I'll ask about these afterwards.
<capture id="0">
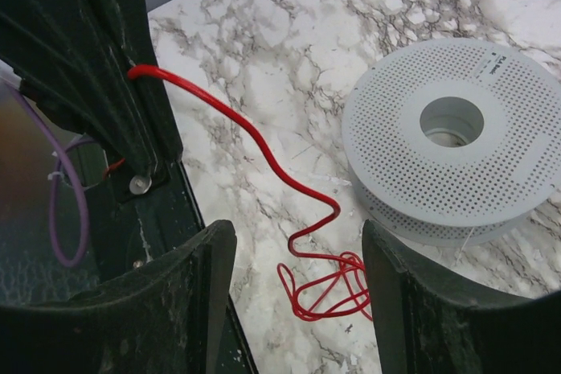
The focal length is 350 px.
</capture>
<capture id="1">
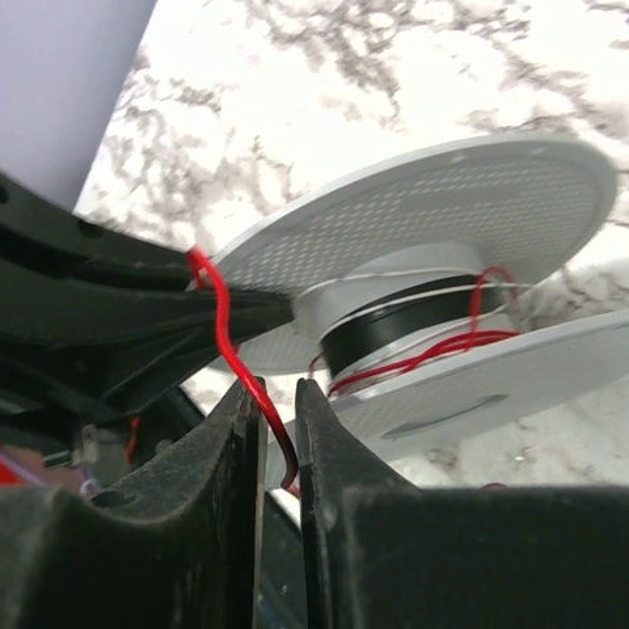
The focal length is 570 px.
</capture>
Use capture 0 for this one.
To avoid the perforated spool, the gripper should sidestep left.
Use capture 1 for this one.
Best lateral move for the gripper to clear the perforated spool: left.
